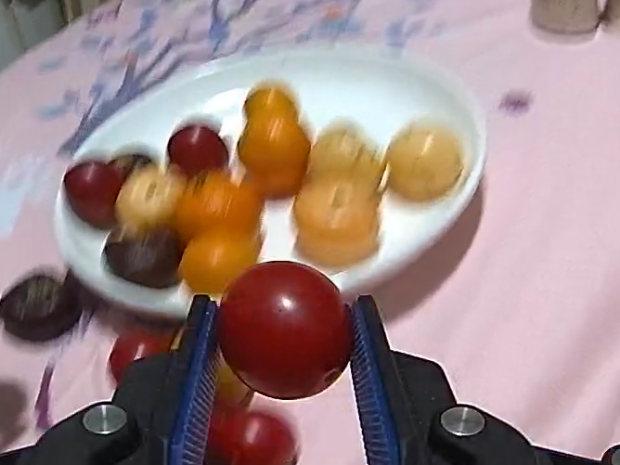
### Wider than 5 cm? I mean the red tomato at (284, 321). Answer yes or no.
No

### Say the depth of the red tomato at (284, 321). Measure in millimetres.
About 104 mm from the camera.

